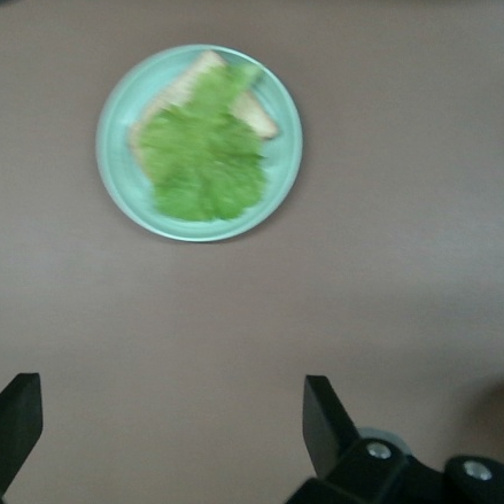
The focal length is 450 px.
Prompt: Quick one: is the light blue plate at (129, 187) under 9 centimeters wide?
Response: no

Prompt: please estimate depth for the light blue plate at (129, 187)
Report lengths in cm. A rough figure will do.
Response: about 45 centimeters

